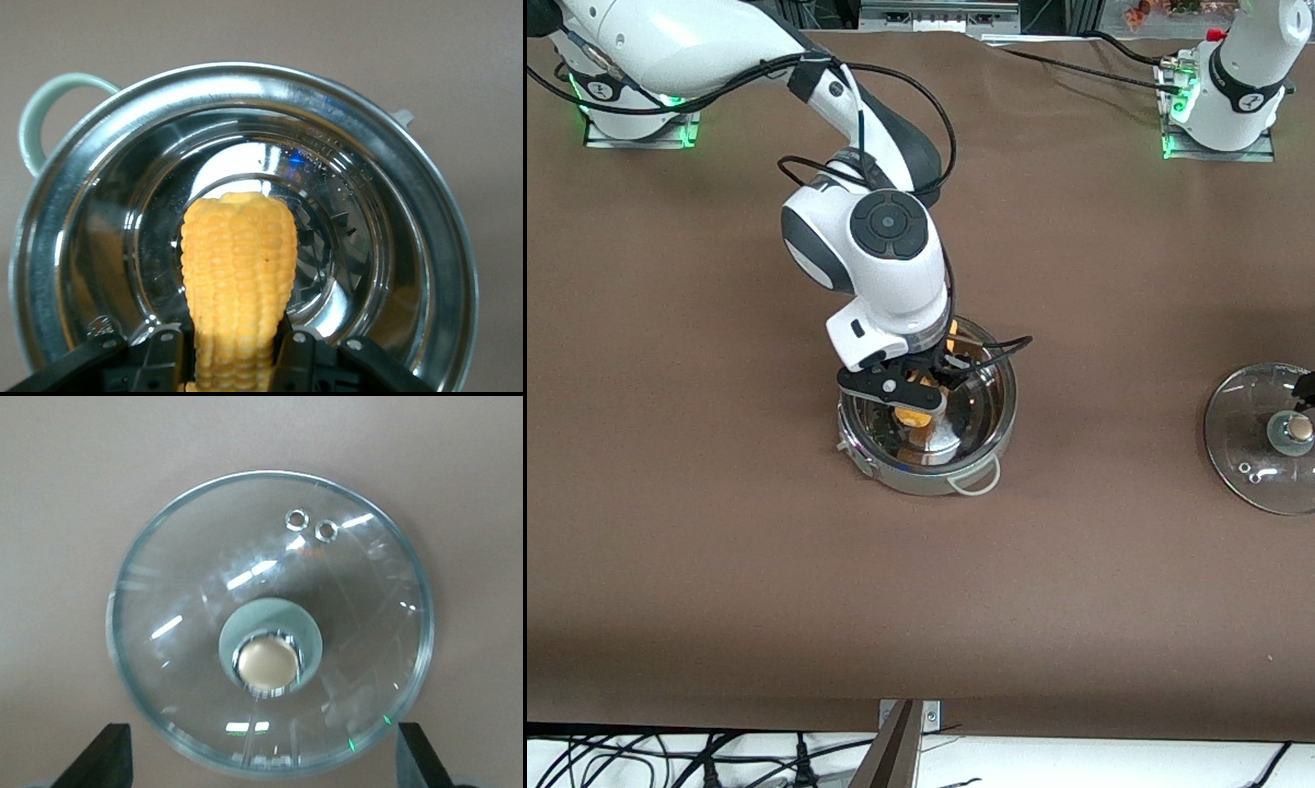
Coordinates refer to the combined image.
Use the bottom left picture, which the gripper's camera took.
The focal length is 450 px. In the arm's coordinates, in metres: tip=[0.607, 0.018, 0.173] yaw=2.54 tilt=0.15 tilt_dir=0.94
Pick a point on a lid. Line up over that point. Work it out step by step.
Lid: pixel (186, 628)
Spot straight below the gripper: (278, 611)
Gap right in the image ≈ -0.071 m
Gap up in the image ≈ -0.024 m
Image right, in the arm's axes = (cos(yaw), sin(yaw)) = (cos(2.54), sin(2.54)) = (-0.824, 0.566)
Image up, in the arm's axes = (-sin(yaw), cos(yaw)) = (-0.566, -0.824)
Move = gap right × image right + gap up × image up = -0.071 × (-0.824, 0.566) + (-0.024) × (-0.566, -0.824) = (0.072, -0.020) m
Goal = tip + move = (0.607, 0.018) + (0.072, -0.020) = (0.679, -0.002) m
Length of the move = √(0.072² + (-0.020)²) = 0.075 m
Already lined up (within 0.02 m)? 0.075 ≥ 0.02, so no
